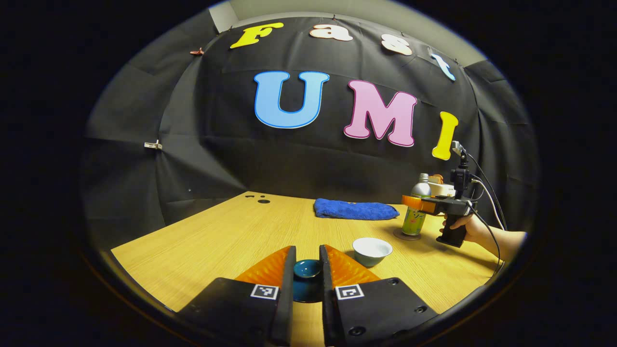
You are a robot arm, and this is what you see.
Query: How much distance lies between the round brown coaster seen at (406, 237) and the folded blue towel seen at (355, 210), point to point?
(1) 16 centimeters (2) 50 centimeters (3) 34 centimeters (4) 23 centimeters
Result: (4) 23 centimeters
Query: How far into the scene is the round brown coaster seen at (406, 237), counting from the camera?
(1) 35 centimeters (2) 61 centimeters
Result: (1) 35 centimeters
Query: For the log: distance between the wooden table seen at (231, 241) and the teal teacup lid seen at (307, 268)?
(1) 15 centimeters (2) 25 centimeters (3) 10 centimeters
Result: (2) 25 centimeters
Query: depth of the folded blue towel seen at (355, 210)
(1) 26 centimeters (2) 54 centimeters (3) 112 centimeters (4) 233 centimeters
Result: (2) 54 centimeters
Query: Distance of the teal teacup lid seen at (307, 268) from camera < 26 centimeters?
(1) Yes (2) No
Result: (1) Yes
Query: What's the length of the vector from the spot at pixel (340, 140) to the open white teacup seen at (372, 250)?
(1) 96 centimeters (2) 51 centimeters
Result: (2) 51 centimeters
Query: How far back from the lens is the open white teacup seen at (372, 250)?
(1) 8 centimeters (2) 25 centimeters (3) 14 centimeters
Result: (2) 25 centimeters
